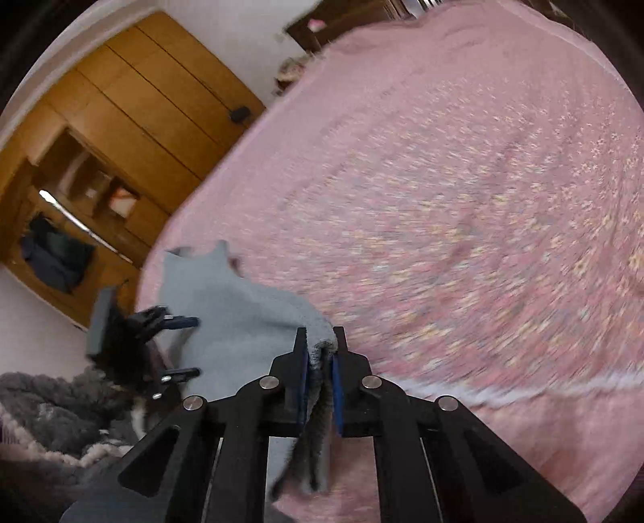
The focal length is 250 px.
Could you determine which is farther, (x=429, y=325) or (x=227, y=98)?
(x=227, y=98)

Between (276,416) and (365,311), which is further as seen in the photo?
(365,311)

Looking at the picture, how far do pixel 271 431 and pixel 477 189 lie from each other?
0.220 metres

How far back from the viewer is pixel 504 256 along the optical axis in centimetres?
13.3

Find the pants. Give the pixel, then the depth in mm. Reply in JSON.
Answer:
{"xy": [238, 309], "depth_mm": 261}

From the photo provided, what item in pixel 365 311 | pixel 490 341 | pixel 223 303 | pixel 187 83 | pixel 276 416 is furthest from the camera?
pixel 187 83

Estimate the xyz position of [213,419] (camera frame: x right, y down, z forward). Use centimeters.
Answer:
(-3.7, 5.1, 6.7)

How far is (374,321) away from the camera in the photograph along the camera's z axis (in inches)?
6.91

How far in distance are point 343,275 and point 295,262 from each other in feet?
0.247

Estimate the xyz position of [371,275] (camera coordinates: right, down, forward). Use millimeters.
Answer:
(42, 4, 199)

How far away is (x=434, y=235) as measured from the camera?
17.8 cm

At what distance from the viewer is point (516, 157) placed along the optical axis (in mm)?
157

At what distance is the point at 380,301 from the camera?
181mm

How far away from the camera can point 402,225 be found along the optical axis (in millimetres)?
206

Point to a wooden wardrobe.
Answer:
(100, 141)

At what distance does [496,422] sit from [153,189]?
8.321ft

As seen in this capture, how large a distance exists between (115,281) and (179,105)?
188.2 cm

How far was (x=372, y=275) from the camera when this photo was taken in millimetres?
199

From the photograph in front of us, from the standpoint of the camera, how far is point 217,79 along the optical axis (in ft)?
6.522
